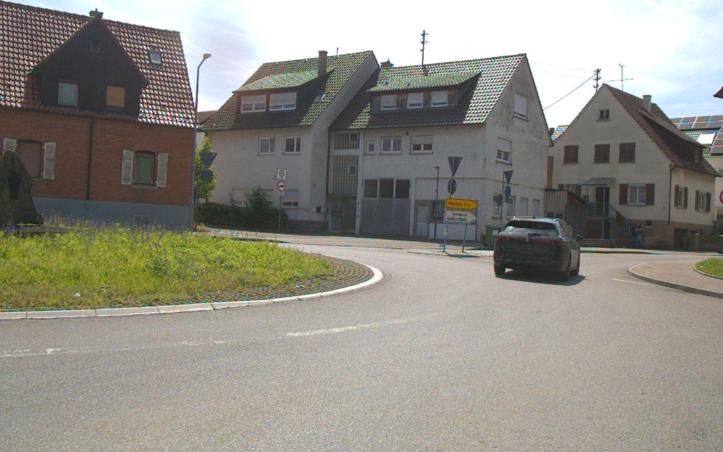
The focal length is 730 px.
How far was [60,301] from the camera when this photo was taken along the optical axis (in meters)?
9.30

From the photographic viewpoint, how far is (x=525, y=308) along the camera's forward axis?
11589 millimetres

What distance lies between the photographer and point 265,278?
12.1m

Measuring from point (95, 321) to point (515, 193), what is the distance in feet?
122

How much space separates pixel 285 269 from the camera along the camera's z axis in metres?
13.6

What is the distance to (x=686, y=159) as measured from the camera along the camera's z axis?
49.4 metres

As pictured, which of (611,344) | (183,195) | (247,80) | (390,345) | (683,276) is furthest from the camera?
(247,80)

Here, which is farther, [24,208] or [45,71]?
[45,71]

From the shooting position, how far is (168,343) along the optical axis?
24.8 feet

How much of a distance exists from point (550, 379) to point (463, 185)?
34319mm

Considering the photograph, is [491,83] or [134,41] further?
[491,83]

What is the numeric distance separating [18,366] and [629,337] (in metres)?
7.08

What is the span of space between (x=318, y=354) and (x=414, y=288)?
19.5 ft

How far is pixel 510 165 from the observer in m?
42.8

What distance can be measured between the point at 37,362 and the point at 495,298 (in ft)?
26.0

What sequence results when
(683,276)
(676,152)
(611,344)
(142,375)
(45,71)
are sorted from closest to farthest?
(142,375), (611,344), (683,276), (45,71), (676,152)

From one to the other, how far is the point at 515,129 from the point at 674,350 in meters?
35.5

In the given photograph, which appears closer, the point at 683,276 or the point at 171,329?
the point at 171,329

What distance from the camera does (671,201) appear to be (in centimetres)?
4743

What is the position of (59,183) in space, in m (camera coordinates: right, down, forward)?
(-12.92, -1.75, 31.17)

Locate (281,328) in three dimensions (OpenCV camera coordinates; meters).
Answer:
(-0.96, 1.17, 8.84)

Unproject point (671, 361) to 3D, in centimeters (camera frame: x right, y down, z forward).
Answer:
(334, 139, 793)

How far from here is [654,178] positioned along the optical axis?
156 feet
